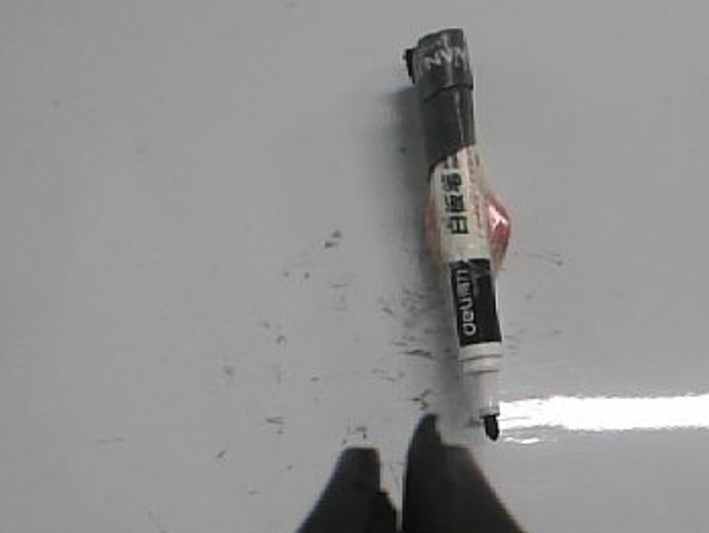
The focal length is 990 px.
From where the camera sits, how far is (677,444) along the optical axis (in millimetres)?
331

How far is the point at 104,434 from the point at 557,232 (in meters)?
0.171

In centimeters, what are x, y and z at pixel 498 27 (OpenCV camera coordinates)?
(5.3, -8.7, 36.5)

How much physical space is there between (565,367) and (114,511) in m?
0.160

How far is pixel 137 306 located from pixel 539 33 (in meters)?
0.174

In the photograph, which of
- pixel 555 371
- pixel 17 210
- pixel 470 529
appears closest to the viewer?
pixel 470 529

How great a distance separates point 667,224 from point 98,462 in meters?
0.213

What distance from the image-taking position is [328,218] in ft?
1.165

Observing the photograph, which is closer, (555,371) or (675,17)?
(555,371)

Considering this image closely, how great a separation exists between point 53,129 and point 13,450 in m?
0.114

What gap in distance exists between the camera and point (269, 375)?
34.5 cm

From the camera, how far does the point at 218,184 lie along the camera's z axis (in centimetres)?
36.0

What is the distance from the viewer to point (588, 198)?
351mm

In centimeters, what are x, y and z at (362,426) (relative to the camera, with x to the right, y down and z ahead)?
(0.3, 5.5, 34.0)

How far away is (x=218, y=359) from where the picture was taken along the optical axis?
13.66 inches

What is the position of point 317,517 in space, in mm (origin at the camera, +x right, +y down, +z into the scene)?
(-4, 26, 104)

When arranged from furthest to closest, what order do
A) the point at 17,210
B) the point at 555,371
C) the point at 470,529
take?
the point at 17,210 > the point at 555,371 > the point at 470,529

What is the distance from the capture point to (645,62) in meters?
0.359

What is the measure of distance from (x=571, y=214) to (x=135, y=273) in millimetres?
155

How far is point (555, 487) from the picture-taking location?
33.1 cm

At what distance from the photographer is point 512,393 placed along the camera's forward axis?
33.8 cm

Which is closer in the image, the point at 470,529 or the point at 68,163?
the point at 470,529
